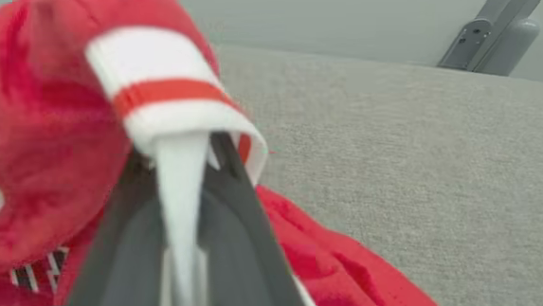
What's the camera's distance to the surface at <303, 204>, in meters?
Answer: The surface at <303, 204> sits about 0.262 meters away.
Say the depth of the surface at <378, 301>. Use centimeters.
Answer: The depth is 21.2 centimeters.
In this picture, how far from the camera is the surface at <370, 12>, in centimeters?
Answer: Close to 63.6 centimeters.
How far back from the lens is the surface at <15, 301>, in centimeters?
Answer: It's roughly 16.6 centimeters from the lens.
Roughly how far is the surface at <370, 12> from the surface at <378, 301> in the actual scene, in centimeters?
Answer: They're about 49.7 centimeters apart.
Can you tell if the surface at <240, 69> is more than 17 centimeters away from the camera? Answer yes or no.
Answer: Yes.
